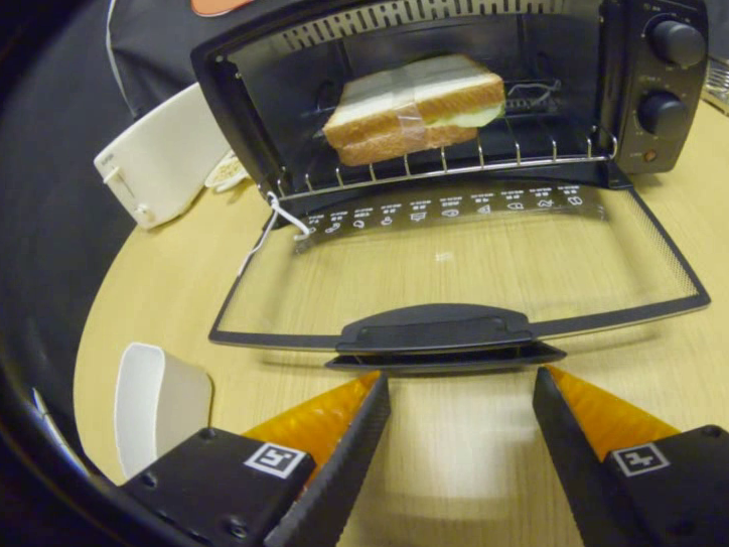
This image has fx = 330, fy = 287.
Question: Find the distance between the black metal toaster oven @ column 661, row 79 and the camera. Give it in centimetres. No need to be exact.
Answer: Looks like 10cm.

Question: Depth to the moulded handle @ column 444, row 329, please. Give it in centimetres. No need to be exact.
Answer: Roughly 14cm from the viewpoint.

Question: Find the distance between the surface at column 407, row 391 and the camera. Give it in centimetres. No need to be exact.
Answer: The depth is 16cm.

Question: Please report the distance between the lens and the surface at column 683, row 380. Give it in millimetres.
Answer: 95mm or so.

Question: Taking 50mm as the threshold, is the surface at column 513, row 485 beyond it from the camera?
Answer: Yes.

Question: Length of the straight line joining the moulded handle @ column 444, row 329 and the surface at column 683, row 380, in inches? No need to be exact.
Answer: That's roughly 5in.

